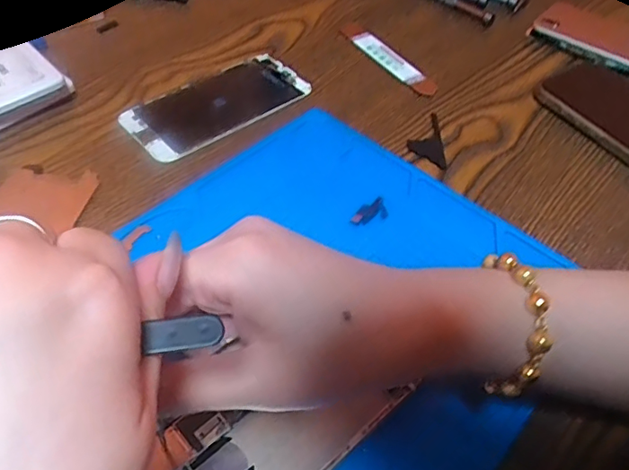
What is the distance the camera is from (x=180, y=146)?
1.177 feet

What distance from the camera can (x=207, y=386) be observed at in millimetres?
178

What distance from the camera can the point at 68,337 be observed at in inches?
4.22

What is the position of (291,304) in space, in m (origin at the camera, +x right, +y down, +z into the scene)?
(-0.007, 0.022, 0.170)

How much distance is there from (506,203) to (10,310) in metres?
0.306

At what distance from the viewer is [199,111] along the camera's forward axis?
1.257 feet

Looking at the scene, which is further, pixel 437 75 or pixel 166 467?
pixel 437 75

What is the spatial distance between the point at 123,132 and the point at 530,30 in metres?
0.367

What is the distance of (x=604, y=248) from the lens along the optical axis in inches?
12.81

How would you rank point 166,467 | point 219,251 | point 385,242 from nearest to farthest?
point 219,251, point 166,467, point 385,242

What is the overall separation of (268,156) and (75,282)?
252mm

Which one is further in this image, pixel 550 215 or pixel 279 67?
pixel 279 67

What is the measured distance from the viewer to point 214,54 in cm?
43.1

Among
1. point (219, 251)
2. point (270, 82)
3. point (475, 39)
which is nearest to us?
point (219, 251)

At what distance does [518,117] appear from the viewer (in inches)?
15.91

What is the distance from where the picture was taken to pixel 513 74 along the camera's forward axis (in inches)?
17.24

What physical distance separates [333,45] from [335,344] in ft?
1.133

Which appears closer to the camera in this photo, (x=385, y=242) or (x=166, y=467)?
(x=166, y=467)

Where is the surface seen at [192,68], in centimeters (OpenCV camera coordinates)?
(-9.5, -13.1, 41.5)

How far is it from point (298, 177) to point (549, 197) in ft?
0.547

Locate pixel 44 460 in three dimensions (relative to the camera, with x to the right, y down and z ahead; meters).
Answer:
(-0.049, 0.041, 0.096)

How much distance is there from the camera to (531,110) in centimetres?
41.2

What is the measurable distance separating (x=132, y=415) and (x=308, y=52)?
38.3 centimetres
